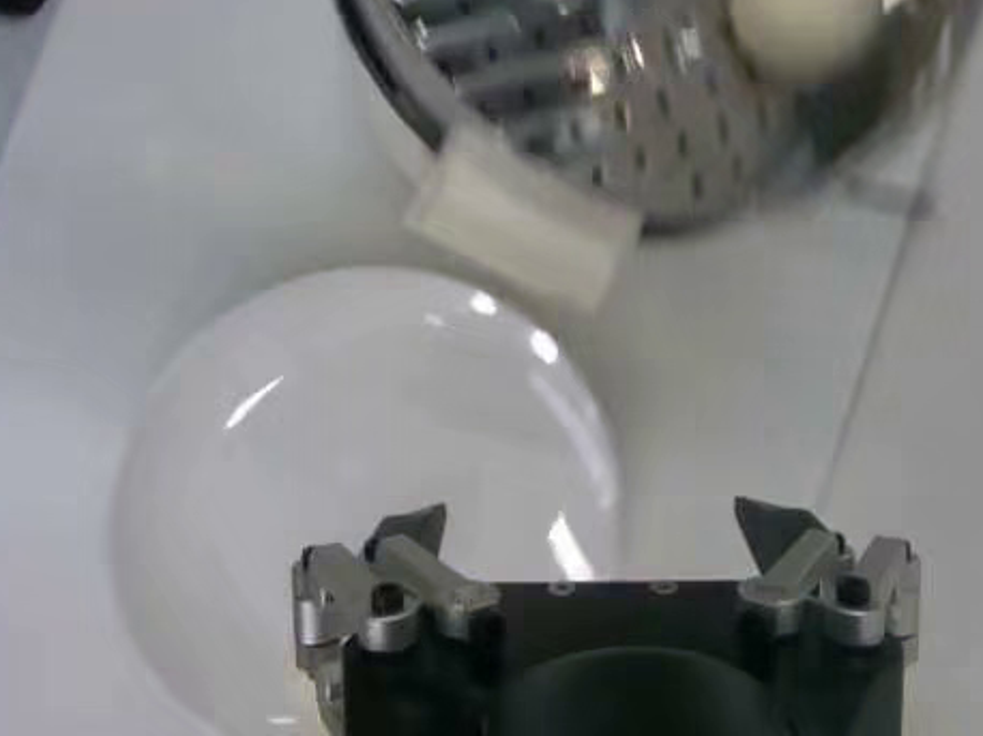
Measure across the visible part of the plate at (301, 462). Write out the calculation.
Actual size ≈ 30.2 cm
Opposite edges: (120, 588), (569, 362)
Apparent size = sqrt((569 - 120)^2 + (588 - 362)^2) = 503 px
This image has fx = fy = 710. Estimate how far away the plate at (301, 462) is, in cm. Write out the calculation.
Distance from the camera = focal length * actual size / apparent size = 710 * 30.2 / 503 = 42.6 cm
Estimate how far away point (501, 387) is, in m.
0.47
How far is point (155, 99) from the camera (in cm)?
42.1
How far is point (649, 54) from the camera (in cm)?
34.8
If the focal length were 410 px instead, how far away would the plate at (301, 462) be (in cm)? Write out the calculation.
Distance from the camera = focal length * actual size / apparent size = 410 * 30.2 / 503 = 24.6 cm
